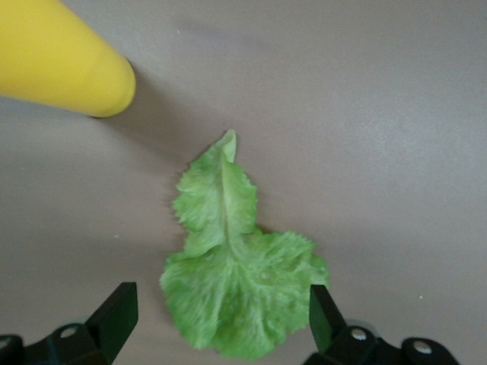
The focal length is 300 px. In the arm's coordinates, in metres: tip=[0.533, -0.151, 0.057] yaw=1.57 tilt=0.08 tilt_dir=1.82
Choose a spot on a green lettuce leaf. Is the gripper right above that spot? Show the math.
Green lettuce leaf: pixel (236, 288)
Where the gripper would land: (225, 262)
Offset right in the image ≈ 0.008 m
Offset up in the image ≈ -0.022 m
Image right, in the arm's axes = (cos(yaw), sin(yaw)) = (cos(1.57), sin(1.57)) = (0.001, 1.000)
Image up, in the arm's axes = (-sin(yaw), cos(yaw)) = (-1.000, 0.001)
Move = offset right × image right + offset up × image up = 0.008 × (0.001, 1.000) + (-0.022) × (-1.000, 0.001) = (0.022, 0.008) m
Goal = tip + move = (0.533, -0.151) + (0.022, 0.008) = (0.555, -0.143) m
Length of the move = √(0.022² + 0.008²) = 0.023 m
Lined up (within 0.02 m)? 0.023 ≥ 0.02, so no
